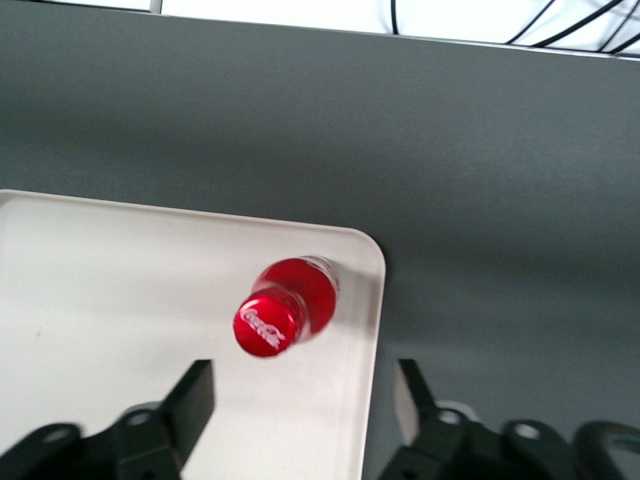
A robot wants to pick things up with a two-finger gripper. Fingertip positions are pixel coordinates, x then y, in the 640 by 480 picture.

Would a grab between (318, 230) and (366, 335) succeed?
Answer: No

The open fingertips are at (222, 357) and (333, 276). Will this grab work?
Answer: Yes

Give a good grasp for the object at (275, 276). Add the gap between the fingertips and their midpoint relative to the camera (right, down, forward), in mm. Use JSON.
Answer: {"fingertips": [[246, 272], [325, 333]], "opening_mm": 54, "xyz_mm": [-21, 34, 209]}

